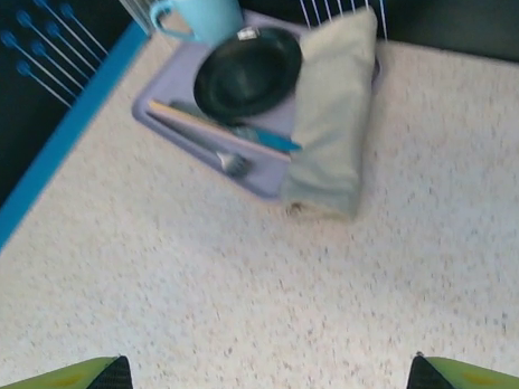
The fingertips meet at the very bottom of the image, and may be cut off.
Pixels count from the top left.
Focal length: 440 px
To grasp the beige cloth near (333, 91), the jaws have to slide right.
The depth of the beige cloth is 491 mm.
